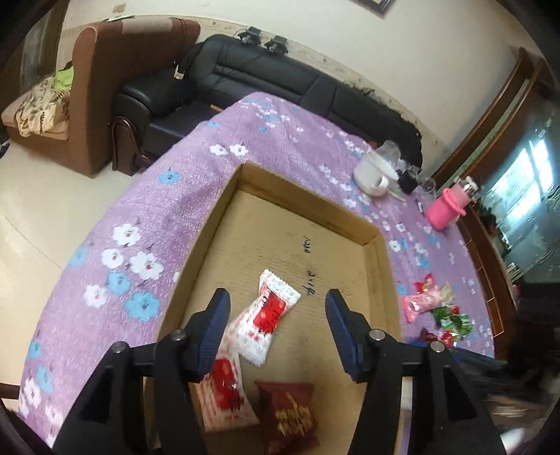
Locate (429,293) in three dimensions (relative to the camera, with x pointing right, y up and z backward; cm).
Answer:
(23.4, -8.8, -26.3)

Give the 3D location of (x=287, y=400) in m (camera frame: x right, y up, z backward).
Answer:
(0.007, -0.109, -0.113)

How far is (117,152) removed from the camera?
93.7 cm

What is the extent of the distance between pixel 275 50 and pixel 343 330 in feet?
5.185

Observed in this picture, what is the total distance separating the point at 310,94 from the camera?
3.703 feet

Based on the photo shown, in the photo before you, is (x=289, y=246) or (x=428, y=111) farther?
(x=428, y=111)

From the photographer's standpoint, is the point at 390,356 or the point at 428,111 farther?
the point at 428,111

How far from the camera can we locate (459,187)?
41.6cm

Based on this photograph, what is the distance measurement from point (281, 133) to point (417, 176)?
0.415m

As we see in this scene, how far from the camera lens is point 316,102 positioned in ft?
3.780

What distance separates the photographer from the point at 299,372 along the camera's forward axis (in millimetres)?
151

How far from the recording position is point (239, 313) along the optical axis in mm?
163

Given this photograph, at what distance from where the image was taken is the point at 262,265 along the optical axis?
19.9cm

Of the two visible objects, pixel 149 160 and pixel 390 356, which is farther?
pixel 149 160

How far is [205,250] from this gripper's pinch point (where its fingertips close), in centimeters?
7.8

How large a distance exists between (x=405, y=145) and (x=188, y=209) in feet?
5.387

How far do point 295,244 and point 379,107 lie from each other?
1.506 meters

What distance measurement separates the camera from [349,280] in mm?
237

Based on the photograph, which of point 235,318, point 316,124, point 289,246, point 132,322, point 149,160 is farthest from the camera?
point 149,160

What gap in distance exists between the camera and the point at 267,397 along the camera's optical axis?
117 millimetres

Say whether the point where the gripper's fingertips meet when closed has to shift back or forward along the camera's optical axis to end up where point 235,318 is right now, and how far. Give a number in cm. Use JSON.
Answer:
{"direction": "forward", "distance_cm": 2.7}

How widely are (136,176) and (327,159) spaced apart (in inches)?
44.90

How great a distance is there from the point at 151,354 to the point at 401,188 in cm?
64.3

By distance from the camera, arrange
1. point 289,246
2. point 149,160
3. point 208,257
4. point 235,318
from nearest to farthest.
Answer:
point 235,318, point 208,257, point 289,246, point 149,160

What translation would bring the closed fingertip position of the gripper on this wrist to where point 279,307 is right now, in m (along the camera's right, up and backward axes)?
(0.002, -0.019, -0.030)

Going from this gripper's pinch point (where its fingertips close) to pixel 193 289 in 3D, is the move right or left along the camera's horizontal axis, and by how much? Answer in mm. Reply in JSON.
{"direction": "left", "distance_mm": 66}

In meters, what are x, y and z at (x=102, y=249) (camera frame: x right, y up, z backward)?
(-0.141, -0.010, -0.132)
